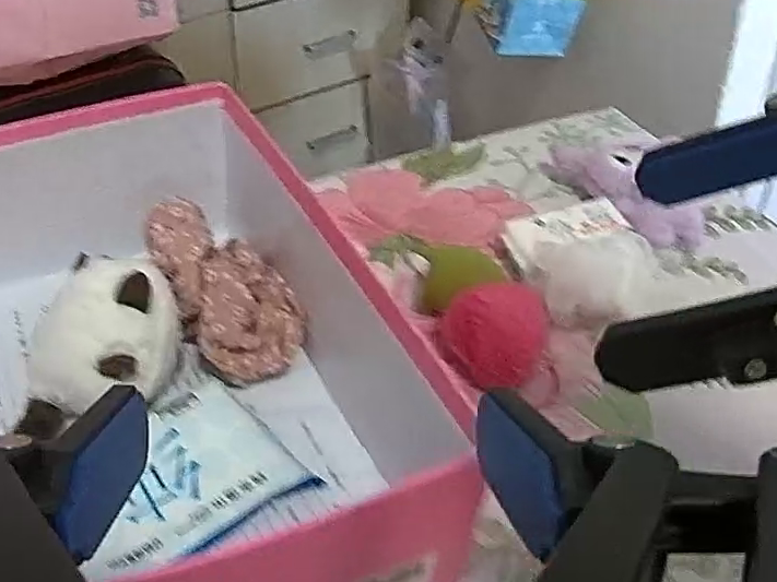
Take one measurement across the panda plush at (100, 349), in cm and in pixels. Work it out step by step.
Real size ≈ 7.2 cm
Edges: (31, 339), (178, 361)
Size in the image = √((178 - 31)² + (361 - 339)²) = 149 px
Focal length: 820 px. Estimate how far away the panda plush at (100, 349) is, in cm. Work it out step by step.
Distance = focal length × real size / size in the image = 820 × 7.2 / 149 = 39.6 cm
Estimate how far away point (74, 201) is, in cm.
46.2
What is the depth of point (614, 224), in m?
0.489
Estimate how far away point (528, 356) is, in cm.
40.2
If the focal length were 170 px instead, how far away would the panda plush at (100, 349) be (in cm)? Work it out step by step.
Distance = focal length × real size / size in the image = 170 × 7.2 / 149 = 8.2 cm
